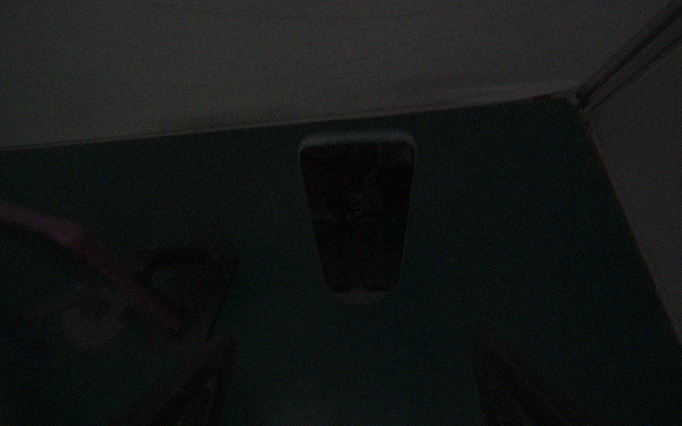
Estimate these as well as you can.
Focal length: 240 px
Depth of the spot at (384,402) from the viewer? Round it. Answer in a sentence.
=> The spot at (384,402) has a depth from the camera of 0.25 m.
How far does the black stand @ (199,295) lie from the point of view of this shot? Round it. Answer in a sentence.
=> In this image, the depth of the black stand @ (199,295) is roughly 0.28 m.
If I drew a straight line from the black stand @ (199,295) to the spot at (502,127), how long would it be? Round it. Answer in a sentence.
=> The direct distance between the black stand @ (199,295) and the spot at (502,127) works out to 0.45 m.
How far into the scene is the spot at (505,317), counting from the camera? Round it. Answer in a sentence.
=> The spot at (505,317) has a depth from the camera of 0.27 m.
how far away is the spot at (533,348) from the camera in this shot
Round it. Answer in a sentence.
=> From the viewpoint of this photo, the spot at (533,348) is 0.26 m away.
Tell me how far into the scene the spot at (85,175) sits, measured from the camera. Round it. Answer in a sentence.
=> The spot at (85,175) has a depth from the camera of 0.35 m.
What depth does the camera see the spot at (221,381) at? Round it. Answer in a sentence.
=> From the viewpoint of this photo, the spot at (221,381) is 0.09 m away.
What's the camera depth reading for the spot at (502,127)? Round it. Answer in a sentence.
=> The depth at the spot at (502,127) is 0.34 m.
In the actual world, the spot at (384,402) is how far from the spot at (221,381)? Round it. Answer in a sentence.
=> From the spot at (384,402) to the spot at (221,381) it is 0.22 m.
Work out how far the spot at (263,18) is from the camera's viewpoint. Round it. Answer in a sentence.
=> The spot at (263,18) appears at a camera distance of 0.25 m.
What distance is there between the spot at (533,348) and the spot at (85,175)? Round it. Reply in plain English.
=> Straight-line distance, the spot at (533,348) to the spot at (85,175): 0.62 m.
